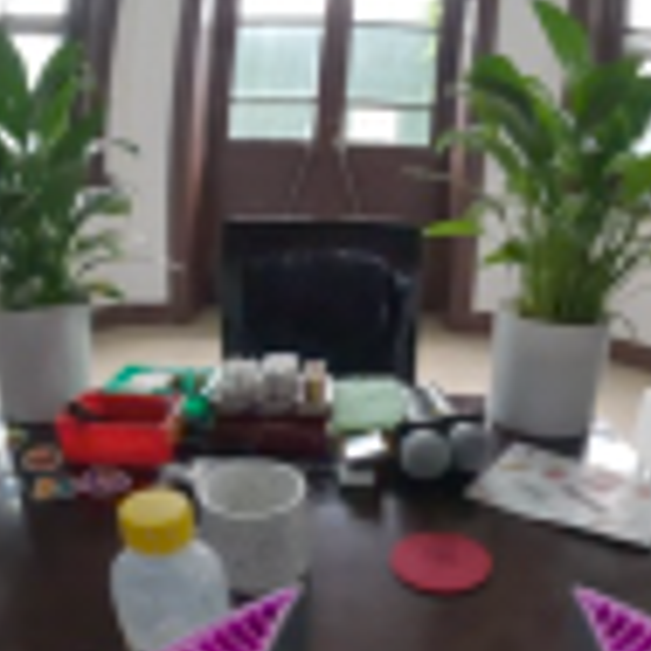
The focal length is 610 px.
How do the dark fireplace near (328, 294) and the yellow cap near (155, 515) compare, which is closer to the camera? Answer: the yellow cap
What distance is there between the yellow cap near (155, 515) and the dark fireplace near (328, 294) (cm)? No need to be exact. Answer: 90 cm
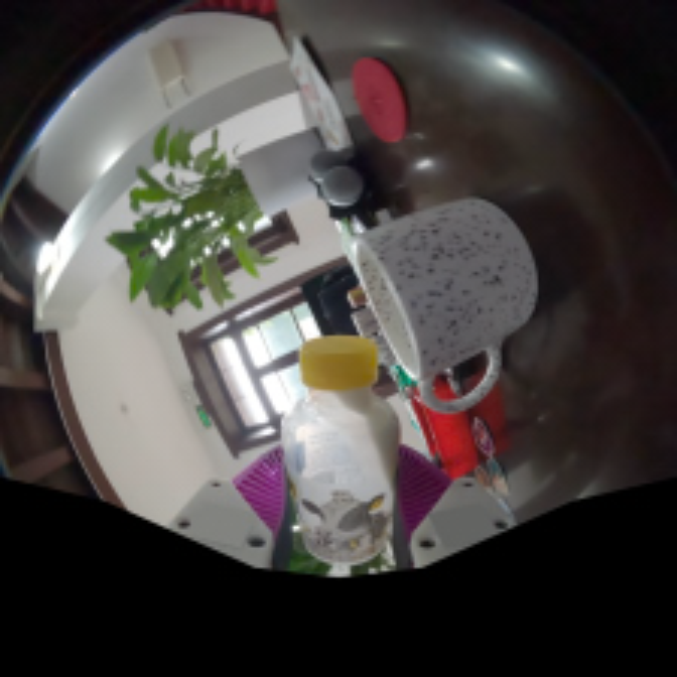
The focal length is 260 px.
How do point (343, 149) and the grey speckled cup near (451, 276) compare, which is closer to the camera? Answer: the grey speckled cup near (451, 276)
What distance is there between point (306, 291) and the grey speckled cup near (451, 276) (cm)? No need to be exact. Answer: 94 cm
